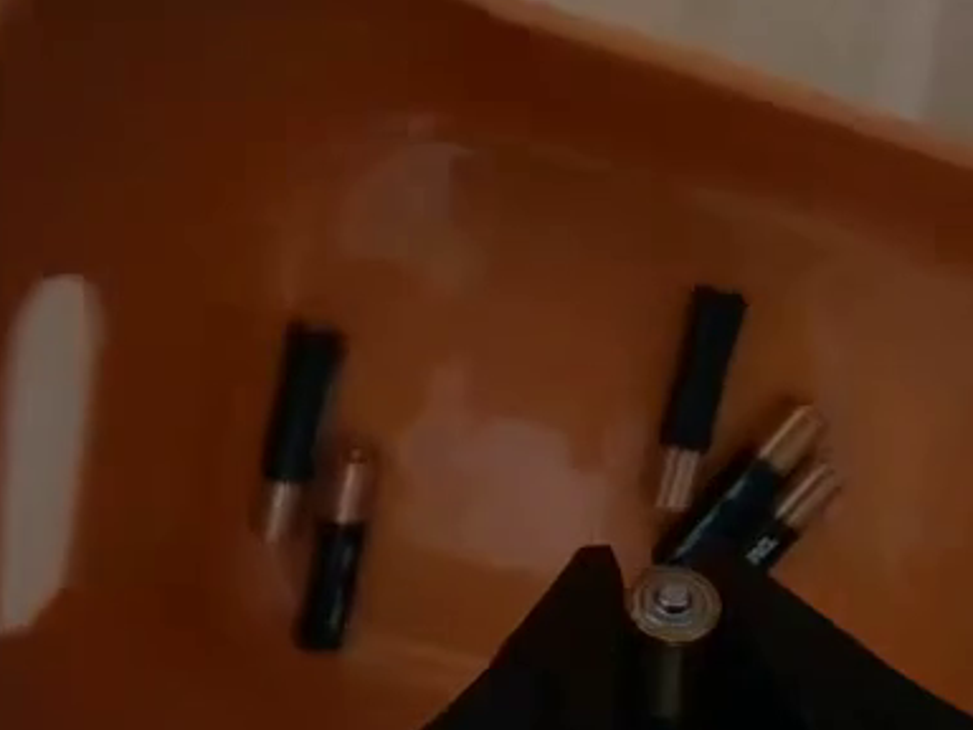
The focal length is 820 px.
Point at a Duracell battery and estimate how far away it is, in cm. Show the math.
Position in the image: (343, 523)
Edges: (316, 647), (360, 446)
Size in the image = √((360 - 316)² + (647 - 446)²) = 206 px
True size ≈ 4.5 cm
Distance from the camera = focal length × true size / size in the image = 820 × 4.5 / 206 = 17.9 cm
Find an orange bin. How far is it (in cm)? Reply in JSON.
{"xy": [409, 160], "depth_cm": 15.1}
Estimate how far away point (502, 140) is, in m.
0.151
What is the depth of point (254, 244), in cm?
15.3
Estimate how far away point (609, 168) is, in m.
0.153
